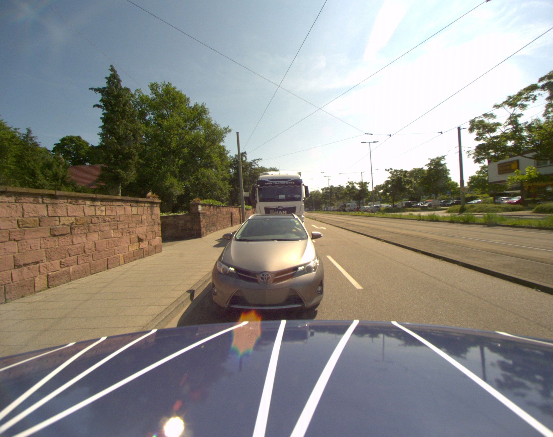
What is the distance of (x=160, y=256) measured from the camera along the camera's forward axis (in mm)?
8215

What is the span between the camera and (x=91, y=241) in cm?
542

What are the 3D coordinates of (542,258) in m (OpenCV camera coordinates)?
(7.09, 1.06, 5.48)

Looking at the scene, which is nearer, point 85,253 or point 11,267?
point 11,267

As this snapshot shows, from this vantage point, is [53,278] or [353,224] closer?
[53,278]

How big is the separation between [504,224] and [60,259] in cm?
1744

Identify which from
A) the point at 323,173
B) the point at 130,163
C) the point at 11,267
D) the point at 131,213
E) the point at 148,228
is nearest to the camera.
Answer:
the point at 11,267

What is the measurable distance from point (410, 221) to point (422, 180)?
2829cm

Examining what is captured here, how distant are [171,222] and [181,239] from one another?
1.33m

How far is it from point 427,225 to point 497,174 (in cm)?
2382

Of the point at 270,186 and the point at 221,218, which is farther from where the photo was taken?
the point at 221,218

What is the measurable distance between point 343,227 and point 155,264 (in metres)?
13.7

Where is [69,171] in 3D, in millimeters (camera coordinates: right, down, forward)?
(-19957, -4601, 21431)

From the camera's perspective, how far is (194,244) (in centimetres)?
1143

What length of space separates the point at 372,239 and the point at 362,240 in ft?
1.56

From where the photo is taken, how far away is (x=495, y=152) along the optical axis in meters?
19.5

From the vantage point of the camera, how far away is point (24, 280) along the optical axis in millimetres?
4046

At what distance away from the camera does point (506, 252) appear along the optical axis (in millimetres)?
6471

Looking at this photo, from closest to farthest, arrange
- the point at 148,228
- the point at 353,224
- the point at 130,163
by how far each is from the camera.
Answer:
the point at 148,228
the point at 130,163
the point at 353,224

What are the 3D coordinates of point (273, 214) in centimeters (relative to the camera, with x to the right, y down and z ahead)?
(-12, -20, 1067)

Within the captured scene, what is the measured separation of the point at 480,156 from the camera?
20.3 metres

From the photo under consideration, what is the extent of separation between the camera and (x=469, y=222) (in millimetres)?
12770

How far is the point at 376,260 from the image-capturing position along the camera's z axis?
6777 millimetres
